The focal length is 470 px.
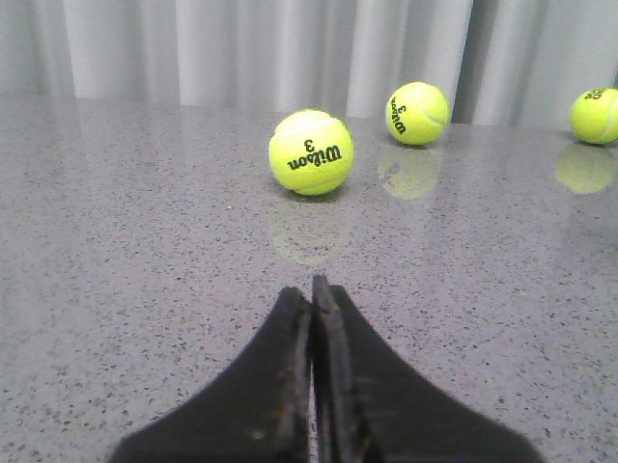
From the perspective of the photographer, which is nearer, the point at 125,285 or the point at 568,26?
the point at 125,285

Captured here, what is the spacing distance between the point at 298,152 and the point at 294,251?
84mm

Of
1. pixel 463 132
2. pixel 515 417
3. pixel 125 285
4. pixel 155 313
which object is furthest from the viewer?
pixel 463 132

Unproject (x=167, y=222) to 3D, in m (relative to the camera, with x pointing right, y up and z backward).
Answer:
(-0.099, -0.008, -0.329)

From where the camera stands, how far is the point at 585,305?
0.266 meters

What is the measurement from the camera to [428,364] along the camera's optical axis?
0.710 ft

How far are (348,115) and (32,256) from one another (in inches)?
17.79

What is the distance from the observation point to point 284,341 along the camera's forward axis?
9.1 centimetres

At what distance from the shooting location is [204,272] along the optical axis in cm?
27.5

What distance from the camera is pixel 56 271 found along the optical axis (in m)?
0.269

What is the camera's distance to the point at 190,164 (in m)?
0.437

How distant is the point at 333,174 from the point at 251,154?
0.449 ft

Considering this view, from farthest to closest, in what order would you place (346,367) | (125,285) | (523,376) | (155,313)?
(125,285) > (155,313) > (523,376) > (346,367)

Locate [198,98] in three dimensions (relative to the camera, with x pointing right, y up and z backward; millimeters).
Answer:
(-151, 151, -642)

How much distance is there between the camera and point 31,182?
14.93 inches

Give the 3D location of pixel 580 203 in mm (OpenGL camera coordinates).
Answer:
(228, 6, -402)

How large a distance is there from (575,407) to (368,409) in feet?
0.574

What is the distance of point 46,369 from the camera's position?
0.202 m

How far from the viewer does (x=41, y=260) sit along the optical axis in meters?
0.277

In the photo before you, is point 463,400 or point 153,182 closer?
point 463,400

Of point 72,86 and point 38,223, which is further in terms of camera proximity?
point 72,86

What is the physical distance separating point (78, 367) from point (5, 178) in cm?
25.1

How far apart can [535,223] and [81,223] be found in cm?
32.8
